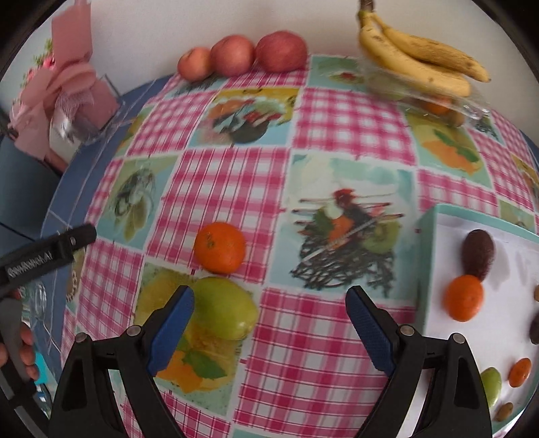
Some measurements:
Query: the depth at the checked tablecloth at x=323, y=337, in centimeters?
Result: It's about 13 centimeters away.
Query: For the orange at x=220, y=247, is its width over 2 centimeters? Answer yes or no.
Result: yes
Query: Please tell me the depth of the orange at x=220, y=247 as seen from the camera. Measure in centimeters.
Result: The orange at x=220, y=247 sits about 14 centimeters away.
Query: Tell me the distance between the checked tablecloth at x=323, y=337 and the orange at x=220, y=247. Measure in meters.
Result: ~0.10 meters
